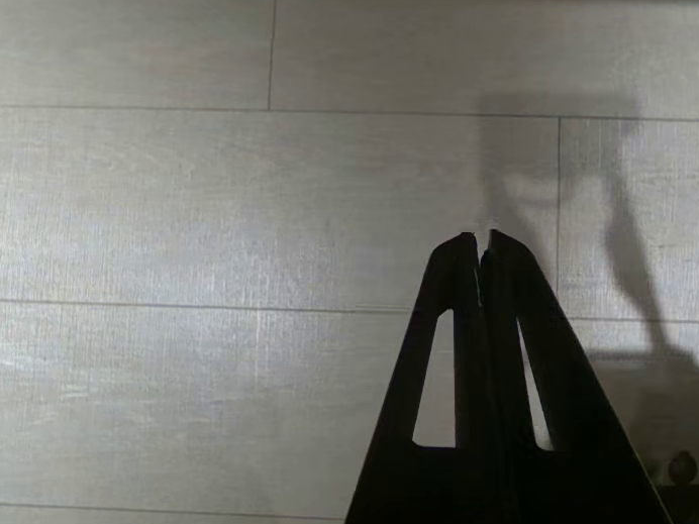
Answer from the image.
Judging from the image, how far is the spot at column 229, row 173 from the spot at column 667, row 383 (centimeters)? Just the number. 46.7
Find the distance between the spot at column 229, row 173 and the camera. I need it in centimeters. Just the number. 66.7
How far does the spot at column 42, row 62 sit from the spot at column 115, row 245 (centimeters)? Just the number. 20.4
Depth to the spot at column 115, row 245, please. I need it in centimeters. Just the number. 67.6
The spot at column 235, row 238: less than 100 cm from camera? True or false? True
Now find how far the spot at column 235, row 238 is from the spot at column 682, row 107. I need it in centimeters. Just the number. 45.2
